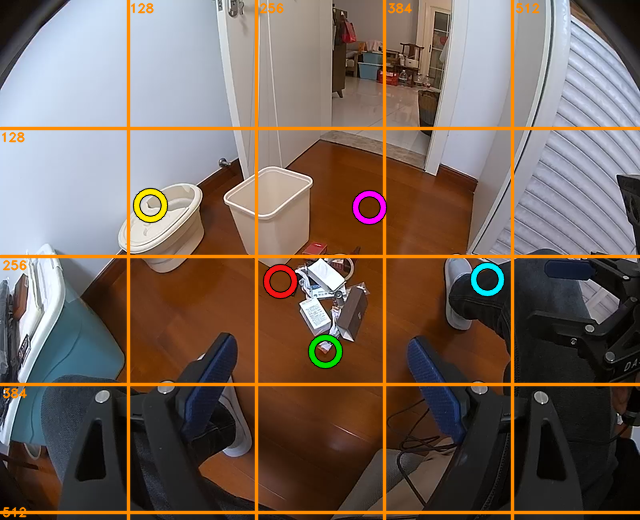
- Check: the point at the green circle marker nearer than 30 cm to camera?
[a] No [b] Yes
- a
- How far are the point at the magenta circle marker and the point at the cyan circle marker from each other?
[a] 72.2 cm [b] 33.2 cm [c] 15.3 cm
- a
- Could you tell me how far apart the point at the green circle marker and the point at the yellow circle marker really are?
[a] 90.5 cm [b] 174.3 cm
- a
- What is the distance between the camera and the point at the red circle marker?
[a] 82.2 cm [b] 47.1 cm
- a
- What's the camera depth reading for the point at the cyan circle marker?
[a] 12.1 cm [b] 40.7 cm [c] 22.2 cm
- b
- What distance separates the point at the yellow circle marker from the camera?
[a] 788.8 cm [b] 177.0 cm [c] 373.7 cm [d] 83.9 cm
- d
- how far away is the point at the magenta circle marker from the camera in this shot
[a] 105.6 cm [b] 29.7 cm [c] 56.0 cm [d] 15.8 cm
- a
